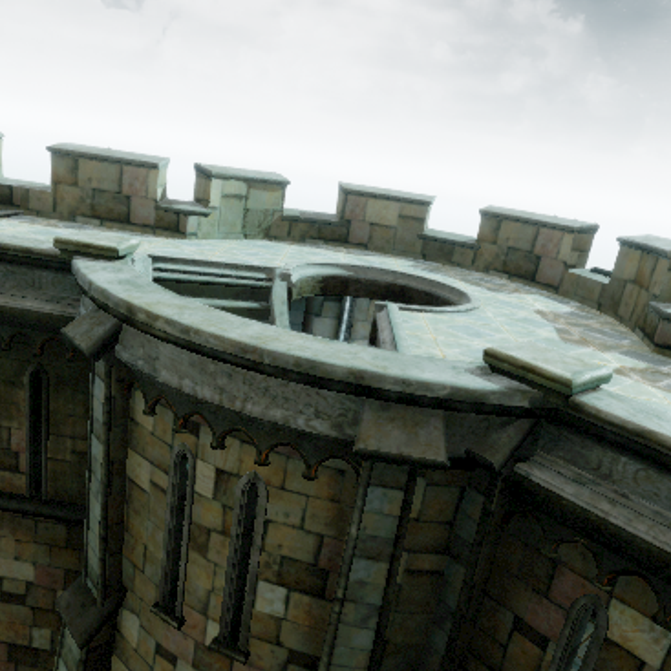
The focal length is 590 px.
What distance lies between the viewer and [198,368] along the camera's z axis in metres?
6.36

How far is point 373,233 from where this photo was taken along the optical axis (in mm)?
14781

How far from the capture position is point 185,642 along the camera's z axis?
767 cm

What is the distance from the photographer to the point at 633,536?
17.7 feet

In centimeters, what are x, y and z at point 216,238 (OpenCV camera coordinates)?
(-267, -214, 1300)

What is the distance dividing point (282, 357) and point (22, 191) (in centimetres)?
929

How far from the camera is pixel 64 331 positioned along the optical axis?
731 centimetres

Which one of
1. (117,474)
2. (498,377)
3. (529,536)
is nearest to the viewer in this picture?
(498,377)

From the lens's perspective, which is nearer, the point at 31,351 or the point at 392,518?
the point at 392,518

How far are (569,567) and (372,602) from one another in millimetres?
2131

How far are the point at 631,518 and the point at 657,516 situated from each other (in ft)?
0.68

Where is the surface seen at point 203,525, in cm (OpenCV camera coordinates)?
(-164, 237, 711)

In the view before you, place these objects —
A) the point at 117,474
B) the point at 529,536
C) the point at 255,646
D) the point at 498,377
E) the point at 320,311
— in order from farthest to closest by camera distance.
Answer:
the point at 320,311 → the point at 117,474 → the point at 255,646 → the point at 529,536 → the point at 498,377

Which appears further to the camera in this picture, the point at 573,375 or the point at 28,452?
the point at 28,452

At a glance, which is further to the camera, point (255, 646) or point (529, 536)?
point (255, 646)

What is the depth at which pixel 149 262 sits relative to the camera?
376 inches

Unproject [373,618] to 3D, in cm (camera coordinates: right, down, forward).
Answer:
(42, 321, 655)

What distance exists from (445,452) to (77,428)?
6.71m

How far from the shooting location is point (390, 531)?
623 cm

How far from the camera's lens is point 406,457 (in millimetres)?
5571

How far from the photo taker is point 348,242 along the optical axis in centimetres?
1480

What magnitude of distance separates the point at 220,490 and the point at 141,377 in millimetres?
1712

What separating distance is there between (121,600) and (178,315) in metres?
4.72
